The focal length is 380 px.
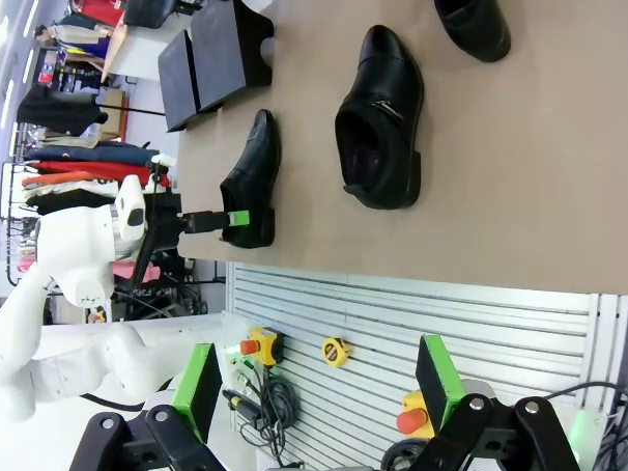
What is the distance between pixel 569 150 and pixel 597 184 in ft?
0.156

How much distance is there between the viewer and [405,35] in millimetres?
489

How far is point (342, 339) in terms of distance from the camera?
77.4cm

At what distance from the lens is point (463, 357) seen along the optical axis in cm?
56.3

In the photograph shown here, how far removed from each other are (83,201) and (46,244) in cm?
138.6

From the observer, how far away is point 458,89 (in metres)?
0.432

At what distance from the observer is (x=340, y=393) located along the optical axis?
779 millimetres

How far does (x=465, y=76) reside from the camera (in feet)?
1.386

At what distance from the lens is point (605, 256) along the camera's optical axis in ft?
0.986

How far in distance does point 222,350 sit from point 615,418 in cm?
89.8

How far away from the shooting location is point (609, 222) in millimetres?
298

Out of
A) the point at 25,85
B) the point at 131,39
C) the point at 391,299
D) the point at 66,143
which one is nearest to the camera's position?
the point at 391,299

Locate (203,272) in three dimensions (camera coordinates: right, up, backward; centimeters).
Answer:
(-97.1, -32.2, -322.0)

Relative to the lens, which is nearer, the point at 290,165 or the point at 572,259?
the point at 572,259

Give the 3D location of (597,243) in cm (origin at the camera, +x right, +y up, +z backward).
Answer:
(29.0, -0.7, -30.9)

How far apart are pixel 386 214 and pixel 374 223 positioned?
2.5 centimetres

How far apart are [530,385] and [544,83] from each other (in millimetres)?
419

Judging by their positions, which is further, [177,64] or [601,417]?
[177,64]

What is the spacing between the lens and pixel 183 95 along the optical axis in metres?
0.905

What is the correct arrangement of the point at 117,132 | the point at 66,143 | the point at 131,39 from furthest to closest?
the point at 117,132, the point at 131,39, the point at 66,143

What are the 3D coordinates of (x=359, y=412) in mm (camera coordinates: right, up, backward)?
(96, -373, -736)

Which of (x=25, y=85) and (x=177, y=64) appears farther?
(x=25, y=85)

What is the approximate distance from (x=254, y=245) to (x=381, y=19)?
1.514 ft
